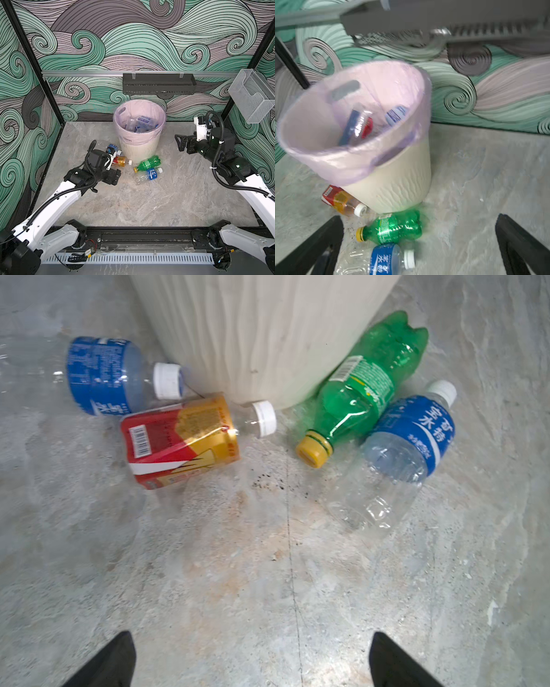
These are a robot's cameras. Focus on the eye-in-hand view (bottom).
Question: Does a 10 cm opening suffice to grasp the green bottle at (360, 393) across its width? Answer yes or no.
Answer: yes

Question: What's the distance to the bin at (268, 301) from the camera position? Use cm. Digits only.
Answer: 15.4

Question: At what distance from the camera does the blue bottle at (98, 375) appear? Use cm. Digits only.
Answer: 22.4

